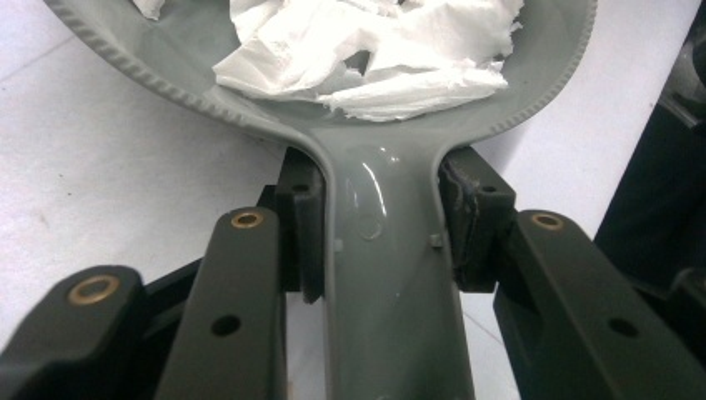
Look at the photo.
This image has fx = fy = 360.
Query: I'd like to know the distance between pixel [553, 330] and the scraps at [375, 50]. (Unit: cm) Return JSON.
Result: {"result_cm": 8.7}
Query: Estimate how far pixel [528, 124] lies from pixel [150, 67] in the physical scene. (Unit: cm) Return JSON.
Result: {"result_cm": 14.6}
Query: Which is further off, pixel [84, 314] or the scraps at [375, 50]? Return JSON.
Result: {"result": "scraps at [375, 50]"}
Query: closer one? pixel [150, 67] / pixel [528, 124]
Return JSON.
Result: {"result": "pixel [150, 67]"}
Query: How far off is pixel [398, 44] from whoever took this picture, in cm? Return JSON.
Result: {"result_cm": 11.0}
